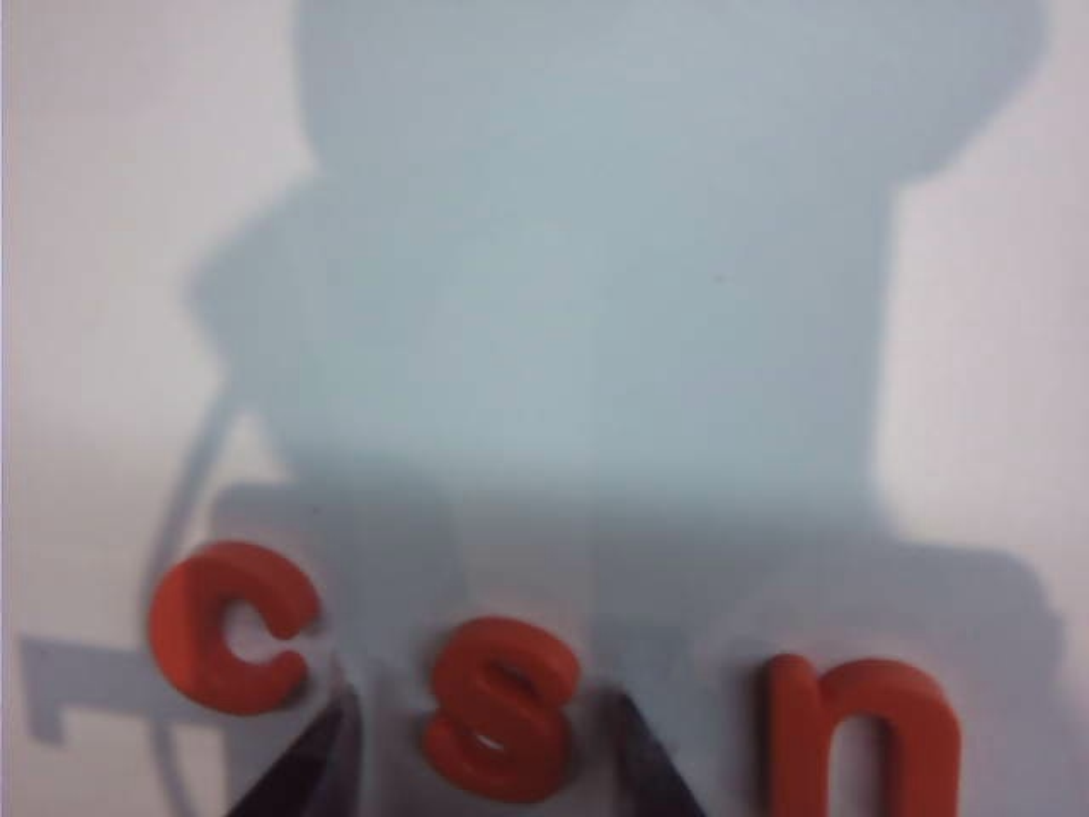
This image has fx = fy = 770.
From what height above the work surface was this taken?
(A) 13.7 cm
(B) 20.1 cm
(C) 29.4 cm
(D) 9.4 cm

D

